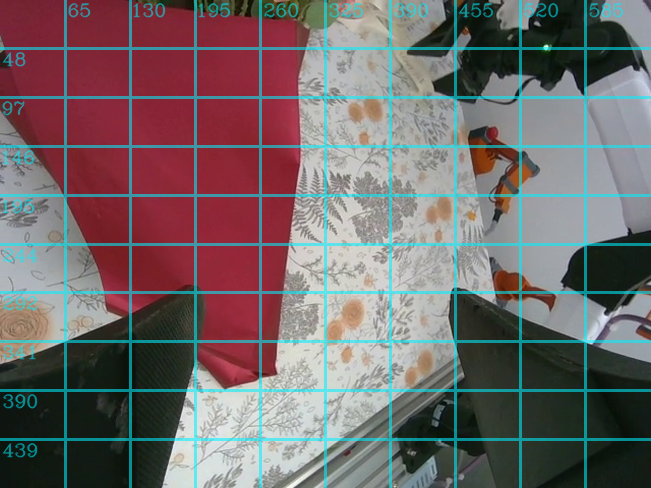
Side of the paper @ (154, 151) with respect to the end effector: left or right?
left
